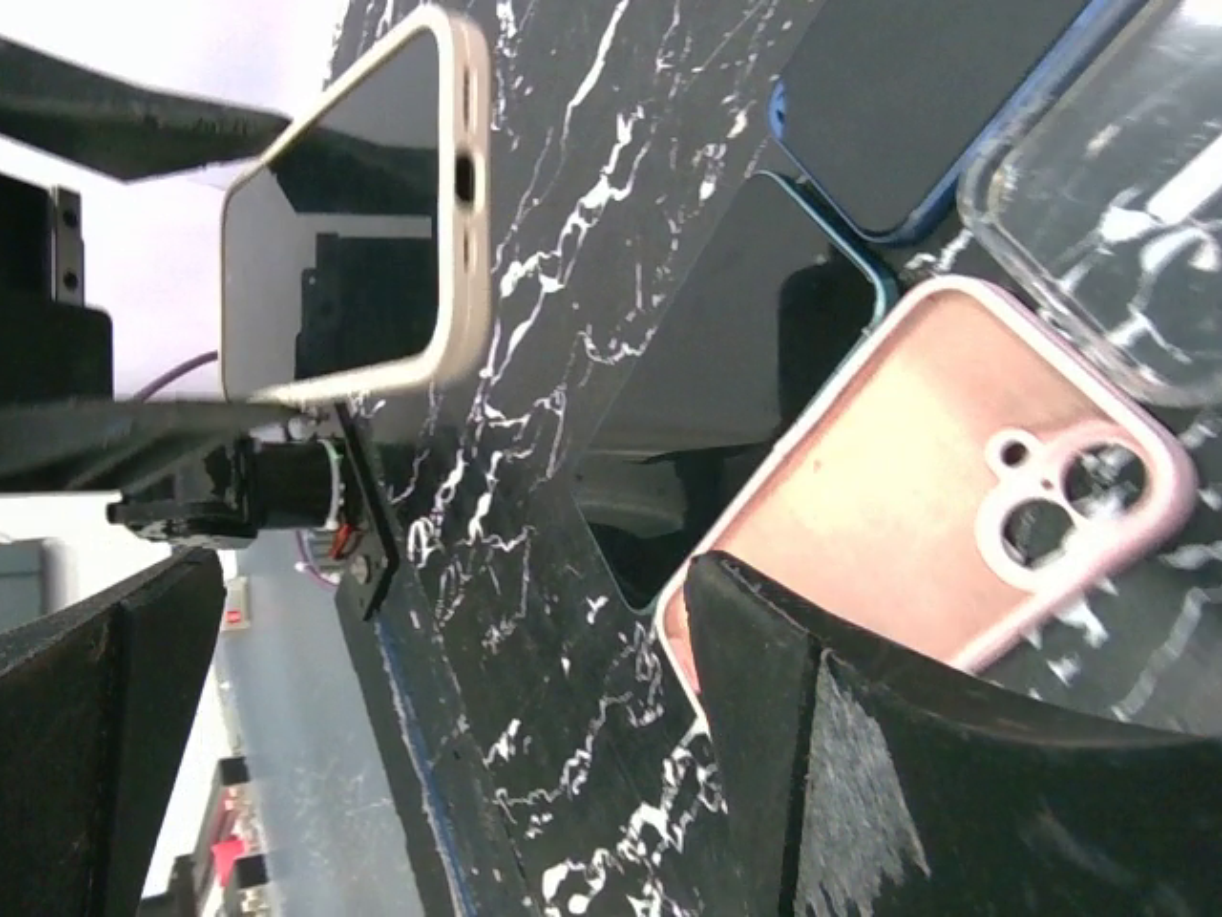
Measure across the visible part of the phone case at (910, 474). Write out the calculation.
True size ≈ 7.5 cm
Endpoints: (820, 397), (1062, 604)
Size in the image = sqrt((1062 - 820)^2 + (604 - 397)^2) = 318 px
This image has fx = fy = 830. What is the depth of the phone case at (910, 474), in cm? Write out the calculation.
Distance = focal length * true size / size in the image = 830 * 7.5 / 318 = 19.6 cm
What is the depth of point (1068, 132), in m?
0.181
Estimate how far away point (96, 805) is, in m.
0.100
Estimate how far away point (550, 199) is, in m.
0.363
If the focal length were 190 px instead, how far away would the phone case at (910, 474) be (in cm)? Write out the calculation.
Distance = focal length * true size / size in the image = 190 * 7.5 / 318 = 4.5 cm
